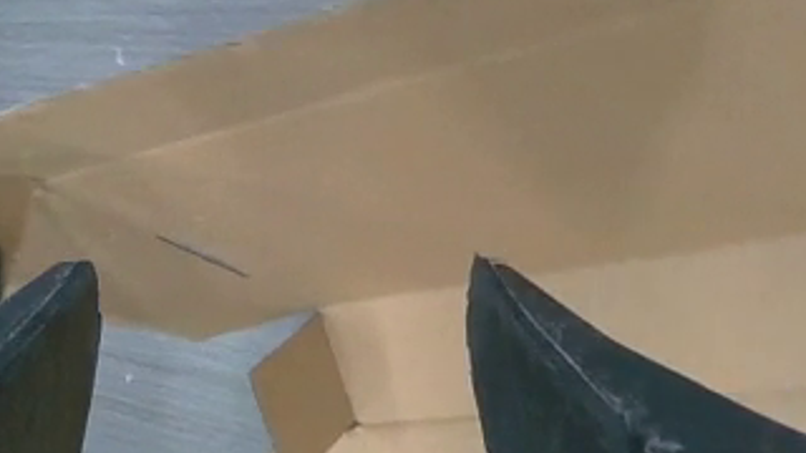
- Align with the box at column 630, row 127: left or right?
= right
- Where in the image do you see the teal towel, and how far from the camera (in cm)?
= Teal towel not found
